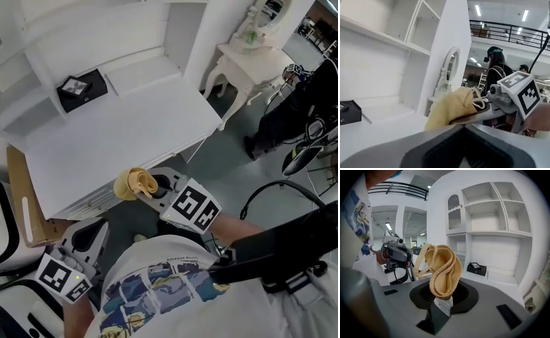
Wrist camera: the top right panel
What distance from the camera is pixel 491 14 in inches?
170.42

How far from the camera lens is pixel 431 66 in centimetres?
139.1

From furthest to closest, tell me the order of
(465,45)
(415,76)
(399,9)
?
1. (465,45)
2. (415,76)
3. (399,9)

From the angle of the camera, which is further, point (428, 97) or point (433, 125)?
point (428, 97)

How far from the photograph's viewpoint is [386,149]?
0.214 feet

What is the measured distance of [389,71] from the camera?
0.887m

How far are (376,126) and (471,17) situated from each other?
19.041 ft

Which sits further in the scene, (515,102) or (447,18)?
(447,18)

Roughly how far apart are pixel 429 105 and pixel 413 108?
23.27 inches

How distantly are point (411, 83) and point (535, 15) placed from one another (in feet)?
18.140

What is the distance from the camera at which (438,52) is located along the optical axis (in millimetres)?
1443

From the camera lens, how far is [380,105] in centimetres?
86.0

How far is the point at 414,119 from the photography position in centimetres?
88.6

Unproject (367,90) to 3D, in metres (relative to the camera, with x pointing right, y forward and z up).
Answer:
(-0.558, 0.753, -0.056)

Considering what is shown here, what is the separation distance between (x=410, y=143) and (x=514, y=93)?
6.55 inches

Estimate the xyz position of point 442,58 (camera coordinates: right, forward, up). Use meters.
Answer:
(-0.047, 1.575, 0.363)

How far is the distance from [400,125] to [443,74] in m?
1.044

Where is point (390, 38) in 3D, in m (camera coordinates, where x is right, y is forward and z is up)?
(-0.302, 0.558, 0.240)

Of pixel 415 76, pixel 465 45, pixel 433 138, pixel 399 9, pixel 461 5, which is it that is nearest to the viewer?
pixel 433 138

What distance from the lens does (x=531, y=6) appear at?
302.4cm

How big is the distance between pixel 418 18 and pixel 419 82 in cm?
59.1

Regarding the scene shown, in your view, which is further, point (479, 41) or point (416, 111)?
point (479, 41)

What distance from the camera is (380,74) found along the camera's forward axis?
815 millimetres
